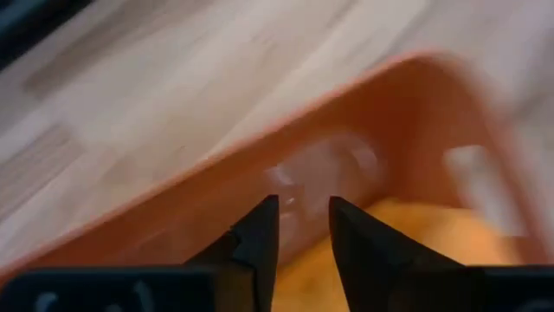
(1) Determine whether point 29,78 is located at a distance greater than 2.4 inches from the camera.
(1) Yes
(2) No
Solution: 1
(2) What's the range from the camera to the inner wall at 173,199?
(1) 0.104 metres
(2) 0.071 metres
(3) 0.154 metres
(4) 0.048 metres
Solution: 3
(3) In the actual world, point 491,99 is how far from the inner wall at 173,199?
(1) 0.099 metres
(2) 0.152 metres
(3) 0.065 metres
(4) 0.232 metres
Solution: 4
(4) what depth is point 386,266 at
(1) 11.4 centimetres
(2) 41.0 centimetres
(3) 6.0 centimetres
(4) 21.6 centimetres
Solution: 3
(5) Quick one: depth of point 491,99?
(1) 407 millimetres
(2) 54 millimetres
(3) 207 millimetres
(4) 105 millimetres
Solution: 3
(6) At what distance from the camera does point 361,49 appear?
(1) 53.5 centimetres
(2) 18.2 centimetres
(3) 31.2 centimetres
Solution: 2
